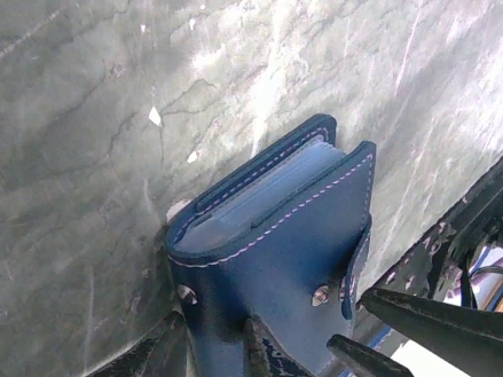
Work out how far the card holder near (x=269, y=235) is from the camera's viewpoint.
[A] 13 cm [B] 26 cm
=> [A] 13 cm
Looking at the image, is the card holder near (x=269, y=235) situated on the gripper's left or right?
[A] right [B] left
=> [A] right
